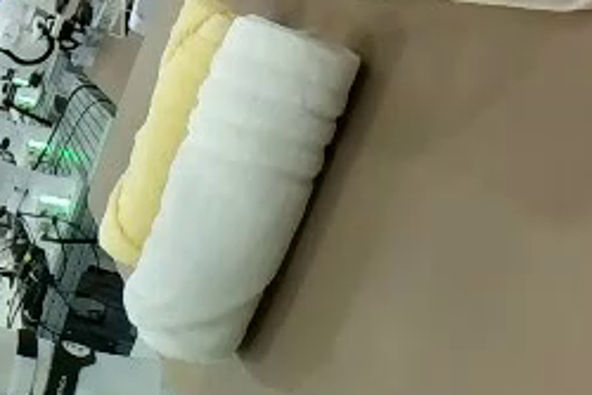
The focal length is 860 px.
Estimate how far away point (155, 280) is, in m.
0.513
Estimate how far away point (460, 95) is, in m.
0.394
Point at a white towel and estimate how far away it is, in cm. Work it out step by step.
Position in the image: (273, 95)
Endpoints: (173, 356), (298, 34)
Size in pixels = sqrt((298 - 173)**2 + (356 - 34)**2) = 345 px
Physical size ~ 20.5 cm
Distance = focal length * physical size / size in pixels = 860 * 20.5 / 345 = 51.1 cm
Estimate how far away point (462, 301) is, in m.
0.350
